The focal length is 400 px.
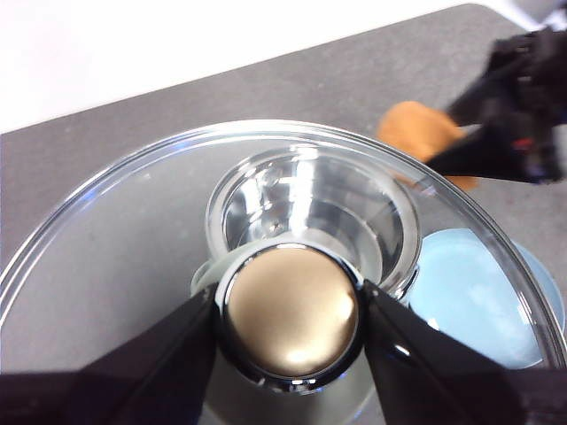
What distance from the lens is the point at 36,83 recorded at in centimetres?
68.2

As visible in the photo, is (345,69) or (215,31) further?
(345,69)

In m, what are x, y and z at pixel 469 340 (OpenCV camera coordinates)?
(0.222, 0.158, 0.499)

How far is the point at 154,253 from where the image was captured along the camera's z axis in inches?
22.36

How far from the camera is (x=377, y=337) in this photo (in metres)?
0.113

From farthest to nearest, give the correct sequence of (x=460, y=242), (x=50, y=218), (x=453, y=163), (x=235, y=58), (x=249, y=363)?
(x=235, y=58) > (x=460, y=242) > (x=453, y=163) > (x=50, y=218) > (x=249, y=363)

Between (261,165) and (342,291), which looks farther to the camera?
(261,165)

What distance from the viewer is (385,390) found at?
0.359ft

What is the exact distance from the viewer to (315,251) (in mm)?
118

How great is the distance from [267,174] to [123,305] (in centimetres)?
41.7

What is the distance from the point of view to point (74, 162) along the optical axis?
0.677 meters

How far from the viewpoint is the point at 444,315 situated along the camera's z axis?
518 millimetres

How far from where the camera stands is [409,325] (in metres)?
0.099

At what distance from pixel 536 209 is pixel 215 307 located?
2.186 feet

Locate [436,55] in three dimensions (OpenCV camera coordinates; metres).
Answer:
(0.322, -0.347, 0.890)

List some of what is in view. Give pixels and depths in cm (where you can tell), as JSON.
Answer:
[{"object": "clear glass lid", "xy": [105, 249]}, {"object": "plate", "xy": [478, 291], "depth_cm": 54.1}, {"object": "steamer", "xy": [311, 207]}, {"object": "potato", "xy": [416, 133]}]

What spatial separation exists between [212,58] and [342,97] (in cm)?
27.4

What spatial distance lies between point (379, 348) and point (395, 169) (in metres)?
0.102
